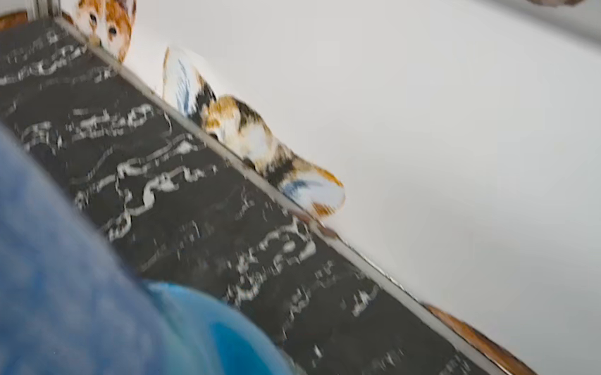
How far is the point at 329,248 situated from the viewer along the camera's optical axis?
50.1cm

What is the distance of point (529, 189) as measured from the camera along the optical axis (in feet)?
1.394

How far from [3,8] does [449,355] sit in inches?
28.32

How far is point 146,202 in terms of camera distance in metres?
0.472

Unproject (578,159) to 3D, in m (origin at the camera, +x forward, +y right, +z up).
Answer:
(0.395, 0.190, 0.021)

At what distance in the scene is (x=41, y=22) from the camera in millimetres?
636

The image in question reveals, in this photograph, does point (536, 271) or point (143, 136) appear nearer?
point (536, 271)

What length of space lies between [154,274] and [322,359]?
15.9 cm

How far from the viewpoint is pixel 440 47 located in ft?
1.368

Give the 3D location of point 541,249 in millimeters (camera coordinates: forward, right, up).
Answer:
(439, 183, -44)

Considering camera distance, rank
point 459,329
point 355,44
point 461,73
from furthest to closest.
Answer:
point 459,329, point 355,44, point 461,73

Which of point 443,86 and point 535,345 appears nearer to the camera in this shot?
point 443,86

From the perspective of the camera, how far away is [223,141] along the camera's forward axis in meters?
0.597

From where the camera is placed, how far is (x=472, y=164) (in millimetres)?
443

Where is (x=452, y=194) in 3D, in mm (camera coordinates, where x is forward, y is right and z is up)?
(464, 126, -4)

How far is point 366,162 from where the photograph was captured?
1.640ft

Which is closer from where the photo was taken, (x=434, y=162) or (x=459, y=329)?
(x=434, y=162)

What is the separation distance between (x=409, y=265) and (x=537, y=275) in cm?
10.7

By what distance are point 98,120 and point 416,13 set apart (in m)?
0.359

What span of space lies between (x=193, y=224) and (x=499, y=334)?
29.2cm

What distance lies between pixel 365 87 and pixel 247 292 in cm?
21.0

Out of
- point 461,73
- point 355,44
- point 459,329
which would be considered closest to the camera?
point 461,73

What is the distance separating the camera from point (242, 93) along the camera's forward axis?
556mm
